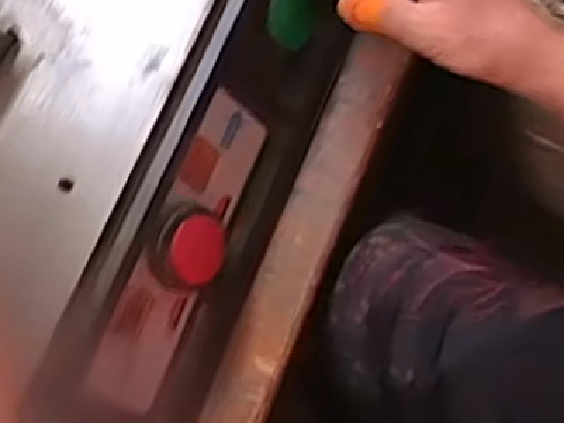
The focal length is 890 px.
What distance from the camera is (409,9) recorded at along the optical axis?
48.3 centimetres

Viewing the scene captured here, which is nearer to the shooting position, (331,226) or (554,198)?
(331,226)

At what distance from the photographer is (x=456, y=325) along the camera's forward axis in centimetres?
48.1

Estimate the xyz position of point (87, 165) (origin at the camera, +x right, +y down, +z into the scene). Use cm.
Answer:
(-9.4, -2.3, 44.5)

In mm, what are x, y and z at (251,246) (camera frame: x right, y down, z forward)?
(-17, 19, 500)

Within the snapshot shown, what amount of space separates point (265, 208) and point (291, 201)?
2.0 centimetres

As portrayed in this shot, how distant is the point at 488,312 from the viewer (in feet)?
1.59

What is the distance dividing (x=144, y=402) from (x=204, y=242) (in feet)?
0.28

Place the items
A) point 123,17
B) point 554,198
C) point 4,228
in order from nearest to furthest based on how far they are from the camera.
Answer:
point 4,228
point 123,17
point 554,198

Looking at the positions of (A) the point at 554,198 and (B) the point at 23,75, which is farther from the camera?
(A) the point at 554,198

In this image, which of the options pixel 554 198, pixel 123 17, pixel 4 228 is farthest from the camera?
pixel 554 198

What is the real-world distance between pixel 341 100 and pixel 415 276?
120mm

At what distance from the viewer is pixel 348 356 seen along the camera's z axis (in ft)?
1.67

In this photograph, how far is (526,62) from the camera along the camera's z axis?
0.46 meters

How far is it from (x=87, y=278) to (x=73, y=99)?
0.10 m

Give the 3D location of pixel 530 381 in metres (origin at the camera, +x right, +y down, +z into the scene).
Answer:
(0.138, 0.094, 0.485)

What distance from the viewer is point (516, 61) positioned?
0.46 metres

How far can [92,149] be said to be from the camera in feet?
1.47

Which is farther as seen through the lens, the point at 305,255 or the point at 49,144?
the point at 305,255

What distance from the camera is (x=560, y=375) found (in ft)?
1.59

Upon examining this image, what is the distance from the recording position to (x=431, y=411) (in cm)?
48.4

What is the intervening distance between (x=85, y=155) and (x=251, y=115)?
97mm

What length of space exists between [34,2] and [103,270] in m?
0.15
